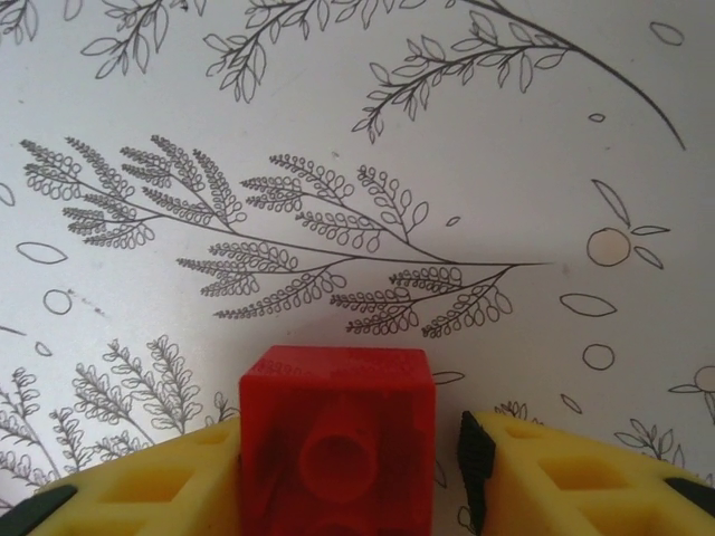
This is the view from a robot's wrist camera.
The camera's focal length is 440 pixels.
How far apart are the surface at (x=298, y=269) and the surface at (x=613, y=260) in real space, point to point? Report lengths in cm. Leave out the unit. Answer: 6.4
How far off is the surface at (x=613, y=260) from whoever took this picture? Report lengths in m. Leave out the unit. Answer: 0.087
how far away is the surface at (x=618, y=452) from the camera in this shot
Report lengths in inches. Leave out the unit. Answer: 2.8
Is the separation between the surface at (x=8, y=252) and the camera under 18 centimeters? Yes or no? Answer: Yes.
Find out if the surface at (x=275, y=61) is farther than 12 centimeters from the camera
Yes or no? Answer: No.
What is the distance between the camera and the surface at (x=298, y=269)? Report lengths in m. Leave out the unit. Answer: 0.092
